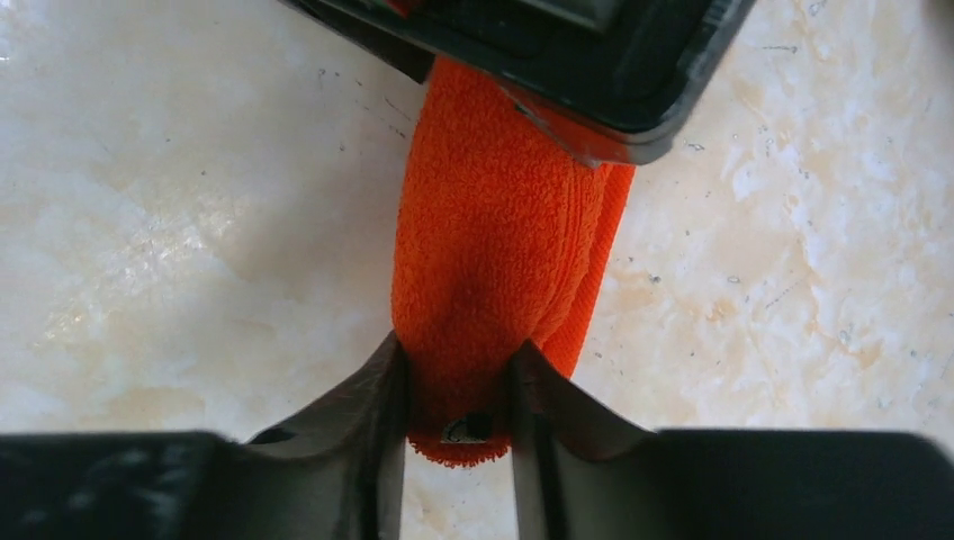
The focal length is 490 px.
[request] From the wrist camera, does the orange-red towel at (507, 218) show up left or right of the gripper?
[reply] Right
